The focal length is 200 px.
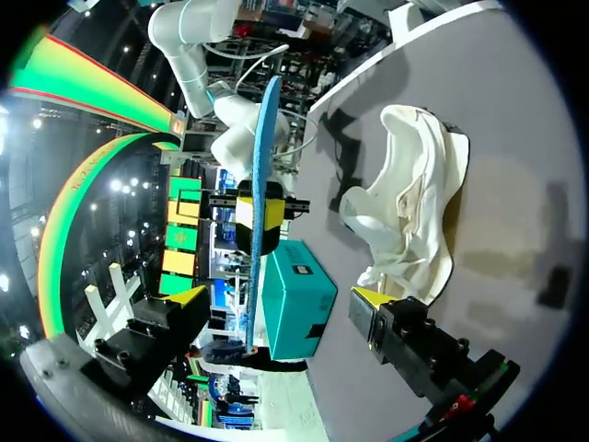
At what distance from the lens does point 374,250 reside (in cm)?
21.8

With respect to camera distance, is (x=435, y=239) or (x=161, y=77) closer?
(x=435, y=239)

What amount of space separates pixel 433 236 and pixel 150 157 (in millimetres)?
7144

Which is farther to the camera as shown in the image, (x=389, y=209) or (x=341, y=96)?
(x=341, y=96)

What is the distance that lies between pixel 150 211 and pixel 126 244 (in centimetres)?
153.5

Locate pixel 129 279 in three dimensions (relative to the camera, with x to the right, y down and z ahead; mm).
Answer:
(-5253, 1954, 4643)

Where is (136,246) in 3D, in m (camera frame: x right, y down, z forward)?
(-5.121, 0.876, 5.103)

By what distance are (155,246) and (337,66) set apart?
25.105 ft

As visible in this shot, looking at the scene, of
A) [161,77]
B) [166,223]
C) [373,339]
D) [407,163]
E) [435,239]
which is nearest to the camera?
[373,339]

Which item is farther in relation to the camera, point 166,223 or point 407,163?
point 166,223

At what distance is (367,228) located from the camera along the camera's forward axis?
6.33 inches

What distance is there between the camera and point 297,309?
465 millimetres

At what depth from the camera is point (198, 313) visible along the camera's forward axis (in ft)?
0.290

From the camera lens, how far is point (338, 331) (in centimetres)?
43.1

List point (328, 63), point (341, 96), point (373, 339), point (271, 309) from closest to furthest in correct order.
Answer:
point (373, 339) < point (341, 96) < point (271, 309) < point (328, 63)

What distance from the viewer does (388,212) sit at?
0.225m

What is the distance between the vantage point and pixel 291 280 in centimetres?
49.3

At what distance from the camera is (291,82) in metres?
2.165

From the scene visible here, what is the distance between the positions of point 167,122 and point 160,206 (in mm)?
3055

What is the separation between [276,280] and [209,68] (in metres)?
2.562

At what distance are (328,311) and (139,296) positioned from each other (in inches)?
294.59

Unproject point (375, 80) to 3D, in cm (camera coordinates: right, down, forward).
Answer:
(21.8, -34.6, 35.4)

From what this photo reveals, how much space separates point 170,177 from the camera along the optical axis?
5.972 metres
